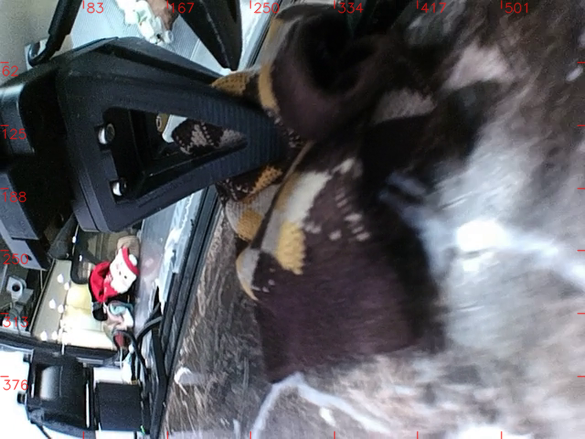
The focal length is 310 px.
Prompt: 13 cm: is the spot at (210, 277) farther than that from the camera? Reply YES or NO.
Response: YES

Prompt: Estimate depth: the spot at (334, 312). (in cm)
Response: 8.4

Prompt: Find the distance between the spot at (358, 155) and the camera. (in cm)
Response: 8.9

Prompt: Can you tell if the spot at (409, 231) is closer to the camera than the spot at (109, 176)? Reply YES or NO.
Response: YES

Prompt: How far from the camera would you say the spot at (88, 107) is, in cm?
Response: 7.8

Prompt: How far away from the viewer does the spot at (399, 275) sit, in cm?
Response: 6.9

